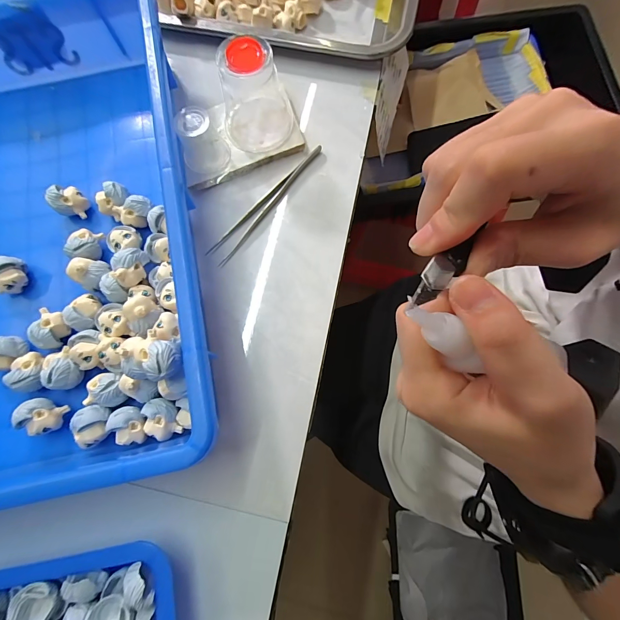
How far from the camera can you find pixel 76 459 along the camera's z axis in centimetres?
22.1

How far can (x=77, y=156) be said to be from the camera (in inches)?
11.16

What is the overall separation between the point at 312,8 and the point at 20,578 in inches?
19.67

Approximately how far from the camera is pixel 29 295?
257mm

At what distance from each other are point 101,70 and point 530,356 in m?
0.414

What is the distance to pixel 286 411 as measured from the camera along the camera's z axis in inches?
9.31

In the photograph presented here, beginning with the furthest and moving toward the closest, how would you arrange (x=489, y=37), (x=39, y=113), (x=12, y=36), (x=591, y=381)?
(x=489, y=37)
(x=39, y=113)
(x=12, y=36)
(x=591, y=381)

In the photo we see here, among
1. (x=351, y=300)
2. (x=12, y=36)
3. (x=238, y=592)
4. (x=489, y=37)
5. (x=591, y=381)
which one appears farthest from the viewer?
(x=351, y=300)

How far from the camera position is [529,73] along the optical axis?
0.521 meters

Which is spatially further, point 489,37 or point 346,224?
point 489,37

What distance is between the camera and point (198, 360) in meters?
0.185

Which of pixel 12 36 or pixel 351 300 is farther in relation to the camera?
pixel 351 300

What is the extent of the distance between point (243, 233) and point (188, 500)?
0.668ft

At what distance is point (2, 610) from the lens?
0.636 ft

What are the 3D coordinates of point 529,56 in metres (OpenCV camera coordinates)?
(0.362, -0.418, 0.525)

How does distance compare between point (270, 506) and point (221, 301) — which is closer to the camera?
point (270, 506)

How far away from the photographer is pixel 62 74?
299 millimetres

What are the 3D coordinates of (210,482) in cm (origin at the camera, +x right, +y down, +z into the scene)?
(-7.0, 12.2, 22.4)

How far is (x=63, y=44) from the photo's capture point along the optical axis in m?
0.280

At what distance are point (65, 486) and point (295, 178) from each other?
26.2 centimetres

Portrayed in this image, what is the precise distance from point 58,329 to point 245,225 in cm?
16.0

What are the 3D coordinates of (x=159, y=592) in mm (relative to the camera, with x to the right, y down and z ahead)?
(-90, 170, 191)

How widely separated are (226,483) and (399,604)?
0.896 m
